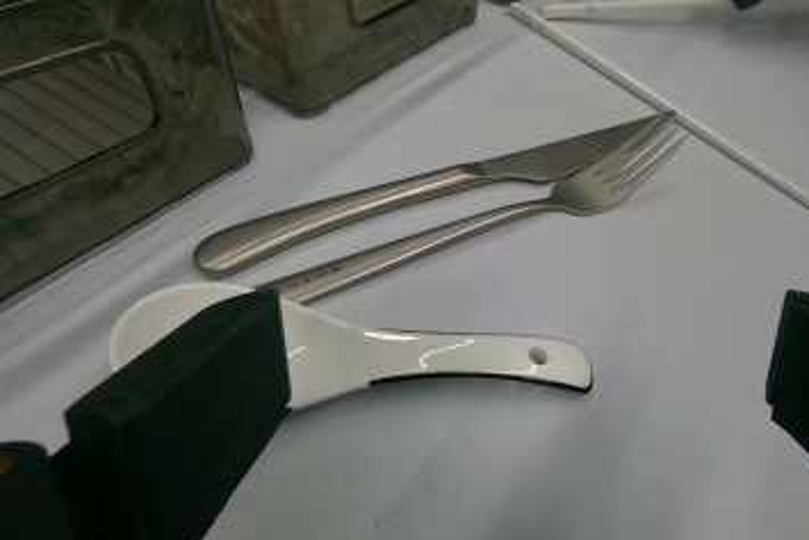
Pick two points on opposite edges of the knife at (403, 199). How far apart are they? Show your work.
Real size ≈ 20.3 cm
Edge pixels: (194, 260), (634, 133)
Size in the image = sqrt((634 - 194)^2 + (260 - 133)^2) = 458 px
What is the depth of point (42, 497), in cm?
4.3
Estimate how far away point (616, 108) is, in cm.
26.7
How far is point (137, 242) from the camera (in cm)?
17.7
